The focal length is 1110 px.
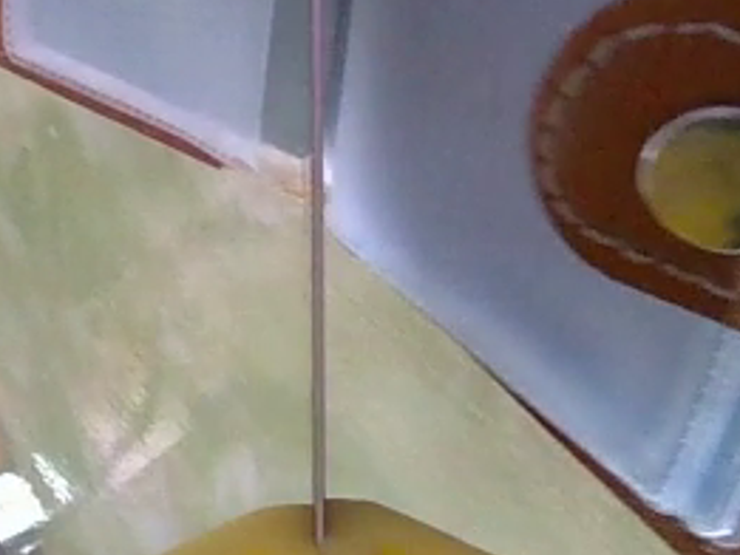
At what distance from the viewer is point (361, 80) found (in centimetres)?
12.6

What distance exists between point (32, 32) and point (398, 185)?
0.07 metres

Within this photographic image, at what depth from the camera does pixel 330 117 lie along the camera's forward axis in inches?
5.20

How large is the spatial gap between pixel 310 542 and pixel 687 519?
4.3cm

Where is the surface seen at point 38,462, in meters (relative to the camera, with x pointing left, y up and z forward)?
(0.081, -0.045, 0.271)

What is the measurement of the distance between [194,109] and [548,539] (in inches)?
2.95

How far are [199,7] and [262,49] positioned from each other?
1.1 centimetres

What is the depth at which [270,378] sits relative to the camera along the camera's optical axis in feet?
0.61

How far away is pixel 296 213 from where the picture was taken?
0.17m

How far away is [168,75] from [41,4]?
0.085 ft

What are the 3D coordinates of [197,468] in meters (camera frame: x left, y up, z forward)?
(0.033, -0.036, 0.216)

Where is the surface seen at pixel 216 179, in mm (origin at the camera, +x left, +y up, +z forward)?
(25, 16, 178)

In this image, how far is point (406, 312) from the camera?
0.16 metres

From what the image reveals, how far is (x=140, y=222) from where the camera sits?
199mm

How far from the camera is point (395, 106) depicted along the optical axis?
12.3cm

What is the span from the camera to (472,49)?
0.370 ft

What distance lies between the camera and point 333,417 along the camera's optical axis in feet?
0.58
